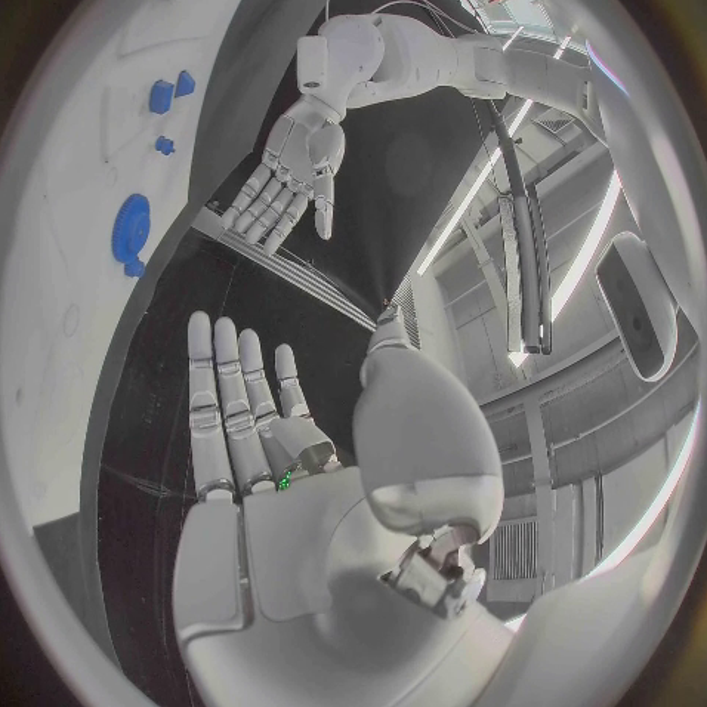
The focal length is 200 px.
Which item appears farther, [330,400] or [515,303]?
[330,400]

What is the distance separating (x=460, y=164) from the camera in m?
0.78

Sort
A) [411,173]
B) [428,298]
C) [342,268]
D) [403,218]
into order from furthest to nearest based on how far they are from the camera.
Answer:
1. [428,298]
2. [342,268]
3. [403,218]
4. [411,173]

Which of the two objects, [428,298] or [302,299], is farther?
[428,298]

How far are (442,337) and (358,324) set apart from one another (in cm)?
153.8

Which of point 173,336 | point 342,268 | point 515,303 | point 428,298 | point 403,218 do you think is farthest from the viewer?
point 428,298

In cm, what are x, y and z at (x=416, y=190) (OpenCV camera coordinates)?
(32.0, -65.7, 85.0)

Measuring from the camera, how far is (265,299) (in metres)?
0.83

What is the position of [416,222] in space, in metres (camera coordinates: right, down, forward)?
(0.343, -0.566, 0.964)

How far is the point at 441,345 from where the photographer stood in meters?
2.19

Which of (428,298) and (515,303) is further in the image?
(428,298)

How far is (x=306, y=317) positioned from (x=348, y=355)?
274 millimetres

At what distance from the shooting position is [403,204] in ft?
2.93

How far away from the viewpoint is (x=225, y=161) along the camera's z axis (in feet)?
1.09

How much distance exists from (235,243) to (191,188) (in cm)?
65.4

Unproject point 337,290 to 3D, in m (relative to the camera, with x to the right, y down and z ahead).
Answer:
(-0.094, -0.305, 1.184)

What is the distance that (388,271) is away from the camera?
45.26 inches

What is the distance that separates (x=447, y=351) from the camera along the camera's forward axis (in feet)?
7.46

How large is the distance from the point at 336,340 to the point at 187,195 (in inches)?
33.36

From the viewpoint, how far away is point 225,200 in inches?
29.73

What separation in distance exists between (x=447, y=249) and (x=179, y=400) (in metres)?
3.02

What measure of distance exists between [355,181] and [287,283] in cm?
51.5

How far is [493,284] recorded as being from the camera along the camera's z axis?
1.75m
